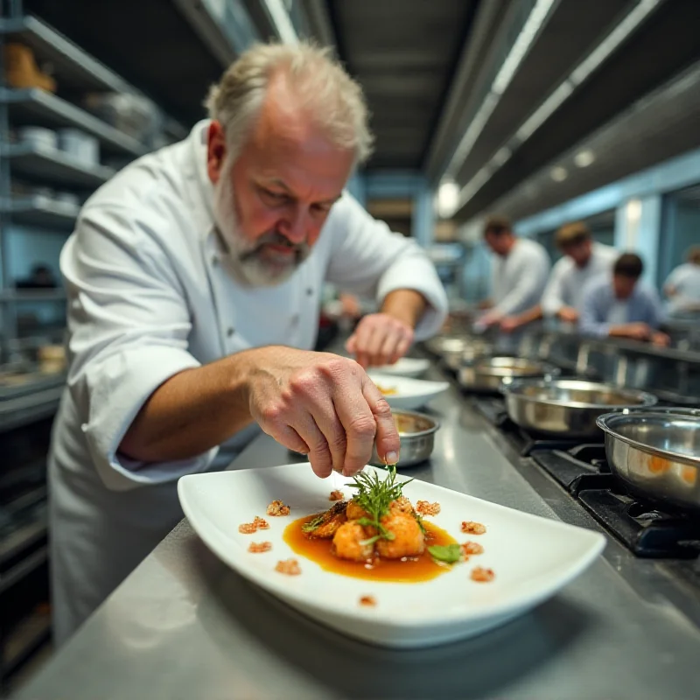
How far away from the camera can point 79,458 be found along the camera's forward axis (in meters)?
1.36

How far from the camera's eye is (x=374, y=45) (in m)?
4.28

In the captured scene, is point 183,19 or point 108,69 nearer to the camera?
point 183,19

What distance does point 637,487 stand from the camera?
2.59ft

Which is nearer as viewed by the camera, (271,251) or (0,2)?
(271,251)

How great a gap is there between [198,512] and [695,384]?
2.90m

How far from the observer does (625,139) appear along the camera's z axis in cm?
347

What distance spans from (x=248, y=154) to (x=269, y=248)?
0.23 metres

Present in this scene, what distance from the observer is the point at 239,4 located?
2.68m

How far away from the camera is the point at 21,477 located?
95.5 inches

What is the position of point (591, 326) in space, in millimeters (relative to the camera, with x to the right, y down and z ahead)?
(2148, -206, 4977)

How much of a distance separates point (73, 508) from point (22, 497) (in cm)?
127

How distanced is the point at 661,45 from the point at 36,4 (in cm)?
314

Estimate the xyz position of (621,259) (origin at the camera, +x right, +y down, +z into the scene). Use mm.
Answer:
(2194, -731, 4527)

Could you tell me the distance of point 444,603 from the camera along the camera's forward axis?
558 mm

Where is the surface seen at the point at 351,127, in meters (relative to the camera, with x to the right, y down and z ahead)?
(0.00, -0.51, 1.29)

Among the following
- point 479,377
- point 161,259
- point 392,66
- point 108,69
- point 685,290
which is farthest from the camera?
point 685,290

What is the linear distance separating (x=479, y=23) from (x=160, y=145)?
2.39m

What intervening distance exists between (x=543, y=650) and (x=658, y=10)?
2343 mm

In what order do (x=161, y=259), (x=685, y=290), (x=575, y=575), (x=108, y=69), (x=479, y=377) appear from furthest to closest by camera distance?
(x=685, y=290) > (x=108, y=69) > (x=479, y=377) > (x=161, y=259) > (x=575, y=575)

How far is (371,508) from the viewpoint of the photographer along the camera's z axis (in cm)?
72

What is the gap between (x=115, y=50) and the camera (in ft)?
11.4

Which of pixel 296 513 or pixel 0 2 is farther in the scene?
pixel 0 2
